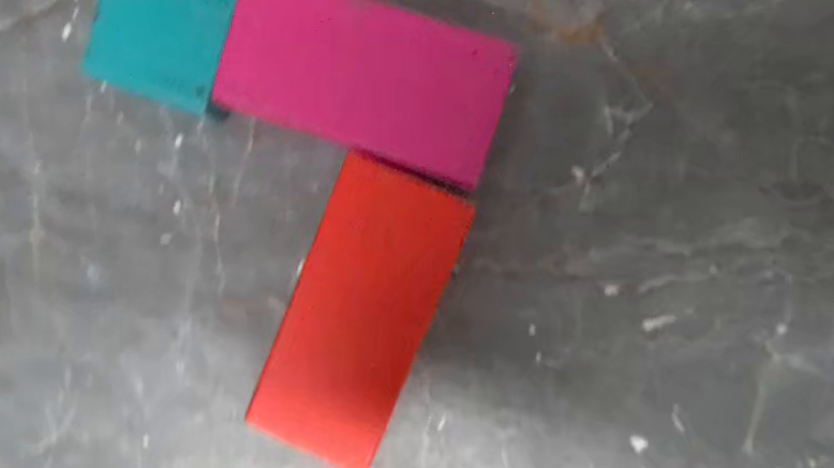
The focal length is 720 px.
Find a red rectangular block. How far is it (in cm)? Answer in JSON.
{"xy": [362, 311], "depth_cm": 15.4}
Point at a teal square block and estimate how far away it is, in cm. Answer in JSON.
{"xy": [161, 25], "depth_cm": 15.7}
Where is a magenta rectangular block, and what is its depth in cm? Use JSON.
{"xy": [362, 73], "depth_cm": 15.2}
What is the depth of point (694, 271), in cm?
16.1
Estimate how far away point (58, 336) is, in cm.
17.8
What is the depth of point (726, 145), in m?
0.158
